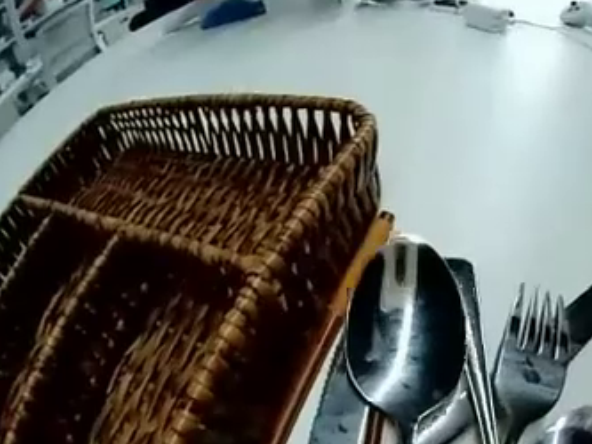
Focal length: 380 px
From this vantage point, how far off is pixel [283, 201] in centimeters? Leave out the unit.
20.8
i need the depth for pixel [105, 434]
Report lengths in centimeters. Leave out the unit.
13.7
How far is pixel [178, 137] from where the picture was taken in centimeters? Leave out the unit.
26.6
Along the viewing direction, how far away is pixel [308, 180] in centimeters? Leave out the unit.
21.5
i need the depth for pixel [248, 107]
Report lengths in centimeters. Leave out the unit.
21.6
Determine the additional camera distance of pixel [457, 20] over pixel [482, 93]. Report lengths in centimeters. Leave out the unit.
16.3
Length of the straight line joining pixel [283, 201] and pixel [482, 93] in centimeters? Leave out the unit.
19.7
